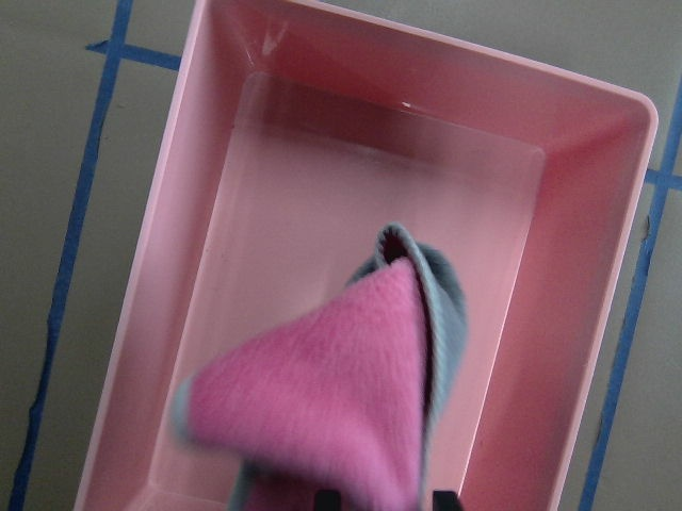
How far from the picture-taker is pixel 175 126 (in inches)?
9.59

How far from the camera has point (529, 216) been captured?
13.93 inches

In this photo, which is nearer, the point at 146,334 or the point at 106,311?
the point at 146,334

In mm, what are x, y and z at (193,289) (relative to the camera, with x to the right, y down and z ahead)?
(-104, 25, 344)

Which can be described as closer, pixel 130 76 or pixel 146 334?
pixel 146 334

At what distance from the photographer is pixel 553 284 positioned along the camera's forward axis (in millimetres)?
306

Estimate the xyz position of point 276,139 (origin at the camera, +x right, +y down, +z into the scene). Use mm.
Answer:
(-46, -80, 345)

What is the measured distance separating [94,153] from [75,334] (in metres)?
0.13

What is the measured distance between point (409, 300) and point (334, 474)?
7.3cm

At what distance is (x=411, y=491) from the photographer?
0.540 feet

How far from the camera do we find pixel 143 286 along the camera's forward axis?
9.96 inches

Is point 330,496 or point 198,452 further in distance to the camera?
point 198,452

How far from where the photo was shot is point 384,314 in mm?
196

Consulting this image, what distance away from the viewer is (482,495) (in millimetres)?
326

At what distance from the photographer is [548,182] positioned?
34.3cm

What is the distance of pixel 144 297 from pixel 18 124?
0.596 ft

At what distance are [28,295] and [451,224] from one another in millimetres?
301

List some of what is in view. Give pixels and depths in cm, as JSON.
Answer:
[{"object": "pink-and-grey cloth", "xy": [330, 405], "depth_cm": 17.7}]
